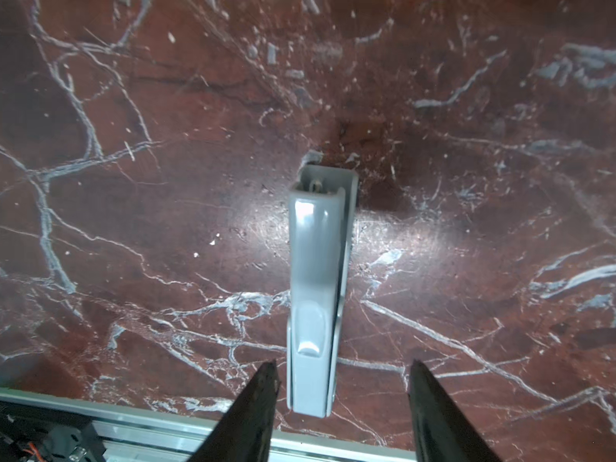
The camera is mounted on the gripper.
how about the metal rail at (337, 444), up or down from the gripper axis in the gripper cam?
down
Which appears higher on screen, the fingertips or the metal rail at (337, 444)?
the fingertips
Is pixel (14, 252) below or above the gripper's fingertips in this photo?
above
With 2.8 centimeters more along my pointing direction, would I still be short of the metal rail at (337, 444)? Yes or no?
yes
